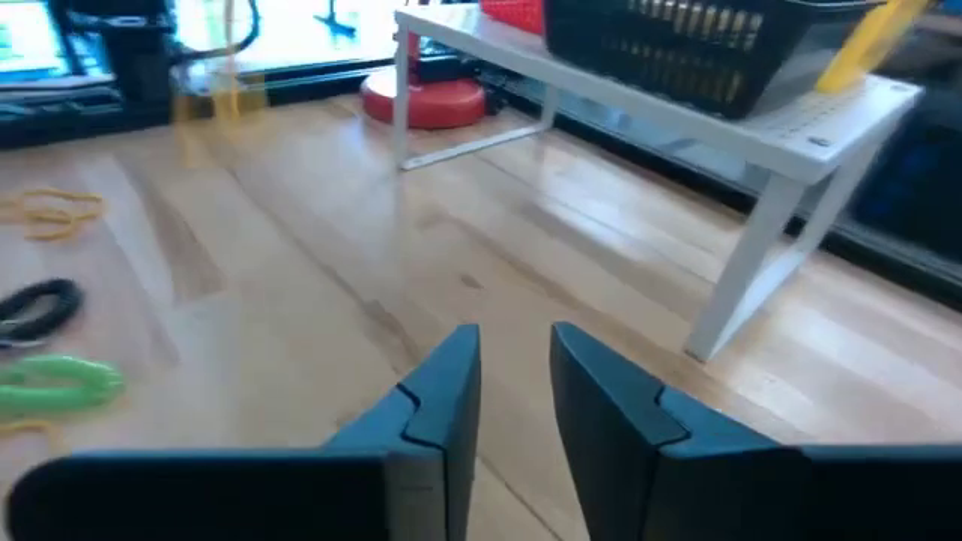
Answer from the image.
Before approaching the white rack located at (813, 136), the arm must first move 6 in right and 1 in up.
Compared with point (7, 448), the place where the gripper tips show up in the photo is higher.
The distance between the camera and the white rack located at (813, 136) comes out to 9 in.
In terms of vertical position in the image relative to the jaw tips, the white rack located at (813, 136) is further up.
